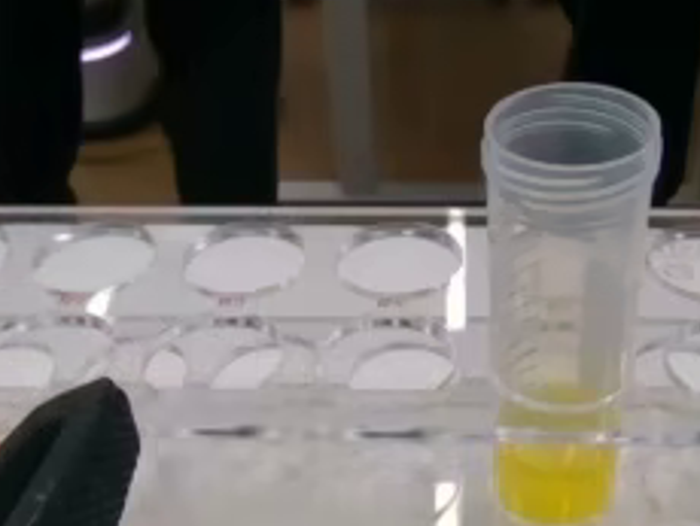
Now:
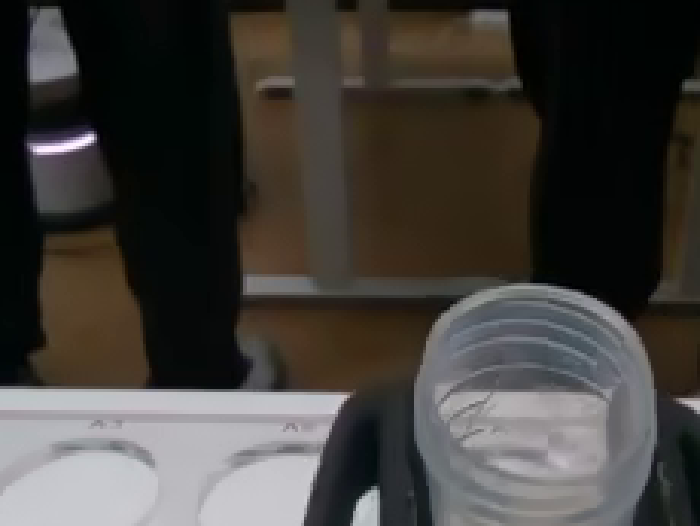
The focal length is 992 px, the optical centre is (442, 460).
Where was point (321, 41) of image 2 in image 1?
out of view
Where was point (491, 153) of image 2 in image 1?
[512, 59]
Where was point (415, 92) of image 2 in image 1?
out of view
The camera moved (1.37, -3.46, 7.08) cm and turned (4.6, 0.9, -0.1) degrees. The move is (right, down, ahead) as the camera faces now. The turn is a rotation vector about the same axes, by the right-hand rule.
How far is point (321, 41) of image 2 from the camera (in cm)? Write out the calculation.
Match in image 1: out of view, so can't triangulate
Estimated depth ≈ 138.6 cm
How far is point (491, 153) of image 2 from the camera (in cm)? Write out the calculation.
Match in image 1: (512, 59)
Lens distortion: small
Without the rotation = (512, 59) rotated by (-4.6, -0.9, 0.1) degrees = (495, 149)
Shift in x = 495 − 491 = 4 px, too small to triangulate
Estimated depth ≈ 214.3 cm
